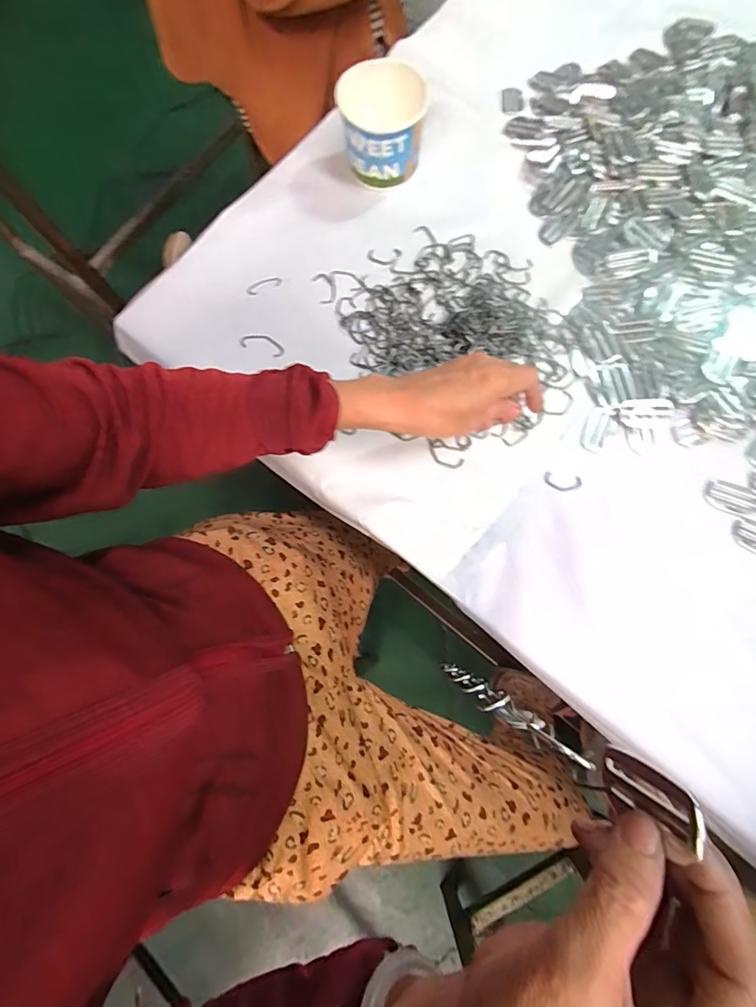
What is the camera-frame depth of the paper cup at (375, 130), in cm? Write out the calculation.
Edges: (382, 58), (382, 189)
True size across the line of sight: about 14.1 cm
Size in pixels = 189 - 58 = 131 px
Focal length: about 450 px
Depth = focal length * true size / size in pixels = 450 * 14.1 / 131 = 48.4 cm
